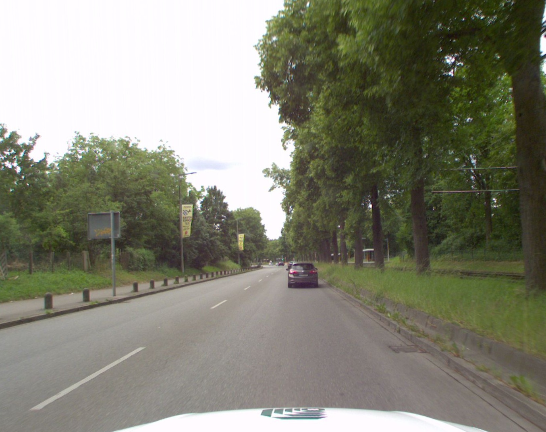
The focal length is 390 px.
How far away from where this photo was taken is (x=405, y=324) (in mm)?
7837

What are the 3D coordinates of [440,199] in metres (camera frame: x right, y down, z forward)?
(23.79, -2.17, 54.84)

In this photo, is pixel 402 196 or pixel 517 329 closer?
pixel 517 329

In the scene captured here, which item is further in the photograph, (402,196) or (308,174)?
(402,196)

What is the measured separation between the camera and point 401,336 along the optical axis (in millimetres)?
7454

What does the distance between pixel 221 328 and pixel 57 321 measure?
18.6ft

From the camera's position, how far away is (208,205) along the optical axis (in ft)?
223

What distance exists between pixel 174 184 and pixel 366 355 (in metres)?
43.0

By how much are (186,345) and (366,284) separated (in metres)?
9.79

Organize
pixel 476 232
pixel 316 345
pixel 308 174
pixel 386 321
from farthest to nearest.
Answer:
pixel 476 232 → pixel 308 174 → pixel 386 321 → pixel 316 345

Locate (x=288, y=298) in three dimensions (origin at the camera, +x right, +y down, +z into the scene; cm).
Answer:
(67, 335, 1576)

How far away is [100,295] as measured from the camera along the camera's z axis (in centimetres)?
1900

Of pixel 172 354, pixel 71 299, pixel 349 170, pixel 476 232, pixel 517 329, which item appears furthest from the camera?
pixel 476 232

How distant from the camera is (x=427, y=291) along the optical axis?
885 cm

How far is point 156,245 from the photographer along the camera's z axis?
3991cm

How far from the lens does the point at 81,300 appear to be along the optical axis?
16.7 metres

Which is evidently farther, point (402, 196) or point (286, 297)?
point (402, 196)

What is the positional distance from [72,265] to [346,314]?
2235cm

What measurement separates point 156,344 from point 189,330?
1430 millimetres

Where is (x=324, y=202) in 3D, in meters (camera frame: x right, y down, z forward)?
(3.64, -0.87, 27.47)

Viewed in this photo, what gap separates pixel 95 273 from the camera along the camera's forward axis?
86.5ft

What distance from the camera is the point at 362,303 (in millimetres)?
12513

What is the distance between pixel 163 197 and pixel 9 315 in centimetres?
2929
